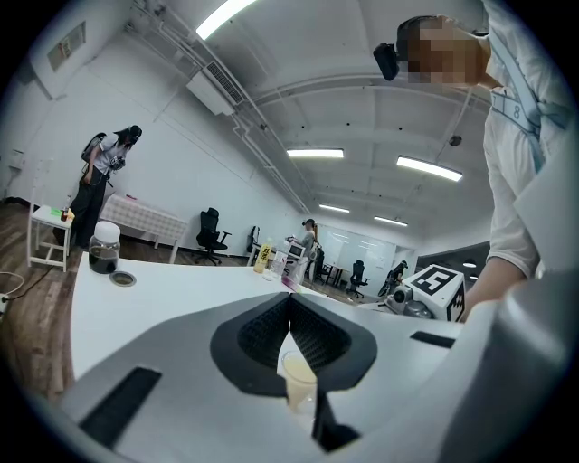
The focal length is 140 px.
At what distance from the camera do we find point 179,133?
5.821 ft

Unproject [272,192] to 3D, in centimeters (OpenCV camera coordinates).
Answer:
(-53.7, -127.0, 453.6)

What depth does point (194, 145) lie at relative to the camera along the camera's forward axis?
83.12 inches

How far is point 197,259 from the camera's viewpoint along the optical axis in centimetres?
231.5

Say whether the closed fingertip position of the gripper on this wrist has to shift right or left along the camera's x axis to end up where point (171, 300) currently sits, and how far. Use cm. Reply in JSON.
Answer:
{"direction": "left", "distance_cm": 28.4}

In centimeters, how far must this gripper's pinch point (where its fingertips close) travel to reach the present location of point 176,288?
37.9

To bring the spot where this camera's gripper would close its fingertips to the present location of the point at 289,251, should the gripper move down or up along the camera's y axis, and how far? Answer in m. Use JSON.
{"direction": "down", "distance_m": 0.409}

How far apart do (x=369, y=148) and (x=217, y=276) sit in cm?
370.8

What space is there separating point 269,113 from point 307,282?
4493 millimetres

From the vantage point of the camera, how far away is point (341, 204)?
569.7cm

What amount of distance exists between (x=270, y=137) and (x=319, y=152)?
1.50 m

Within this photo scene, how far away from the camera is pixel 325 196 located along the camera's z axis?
6011 mm

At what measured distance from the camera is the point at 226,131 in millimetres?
2567

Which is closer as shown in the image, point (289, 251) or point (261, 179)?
point (289, 251)

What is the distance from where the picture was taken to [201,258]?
2.43 metres

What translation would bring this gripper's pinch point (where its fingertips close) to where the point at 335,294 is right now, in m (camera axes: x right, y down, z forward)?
(1.366, 1.868, 3.576)

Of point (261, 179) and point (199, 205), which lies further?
point (261, 179)

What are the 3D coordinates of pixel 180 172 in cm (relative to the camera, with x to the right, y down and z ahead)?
(-202.0, -107.1, 205.3)

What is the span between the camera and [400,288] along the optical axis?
0.15 metres

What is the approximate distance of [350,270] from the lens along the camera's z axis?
5.09 metres

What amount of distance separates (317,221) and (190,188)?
4.87 m

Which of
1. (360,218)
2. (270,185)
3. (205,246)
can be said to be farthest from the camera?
(360,218)

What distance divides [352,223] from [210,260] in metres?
5.22

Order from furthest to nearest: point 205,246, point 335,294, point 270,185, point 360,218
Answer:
1. point 360,218
2. point 270,185
3. point 335,294
4. point 205,246

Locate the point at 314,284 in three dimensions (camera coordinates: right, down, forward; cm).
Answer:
(79.6, 170.1, 399.7)

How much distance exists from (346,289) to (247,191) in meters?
4.82

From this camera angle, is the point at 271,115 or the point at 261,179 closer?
the point at 271,115
